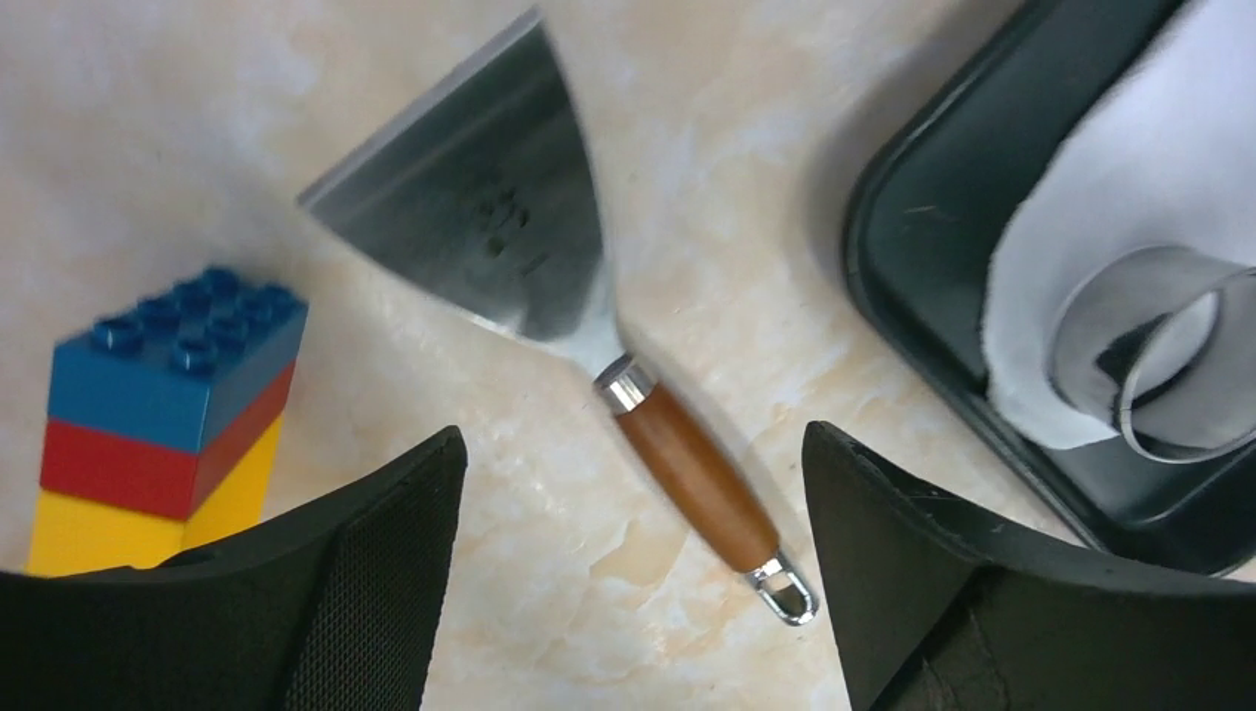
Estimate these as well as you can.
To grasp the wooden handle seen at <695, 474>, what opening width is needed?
About 2.3 centimeters.

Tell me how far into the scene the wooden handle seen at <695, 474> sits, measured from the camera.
It's about 21.6 centimeters away.

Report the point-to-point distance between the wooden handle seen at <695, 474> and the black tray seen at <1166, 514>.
Roughly 22.1 centimeters.

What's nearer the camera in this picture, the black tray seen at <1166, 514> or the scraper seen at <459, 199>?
the scraper

